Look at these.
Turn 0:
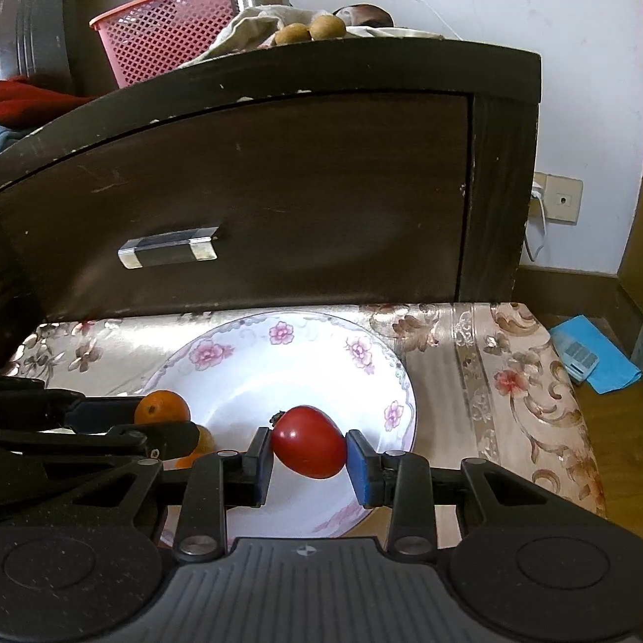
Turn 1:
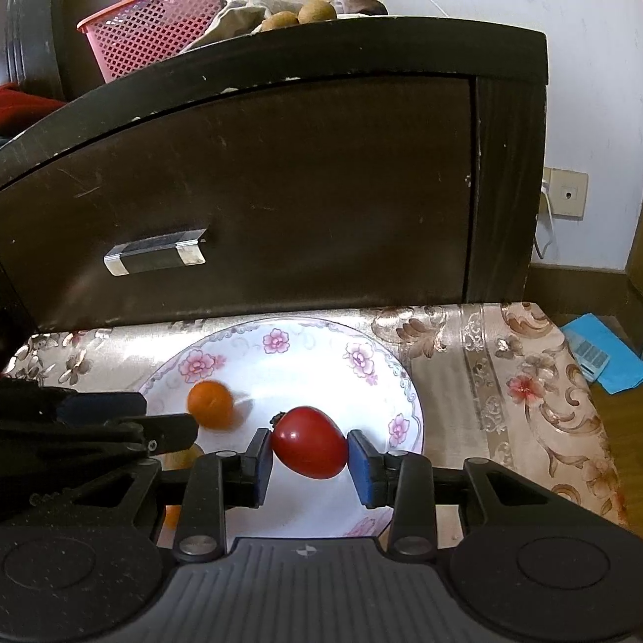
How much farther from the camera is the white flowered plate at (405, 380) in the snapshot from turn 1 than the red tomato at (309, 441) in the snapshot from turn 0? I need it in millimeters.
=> 56 millimeters
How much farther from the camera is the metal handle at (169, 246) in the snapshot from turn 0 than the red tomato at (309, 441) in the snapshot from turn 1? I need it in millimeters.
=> 125 millimeters
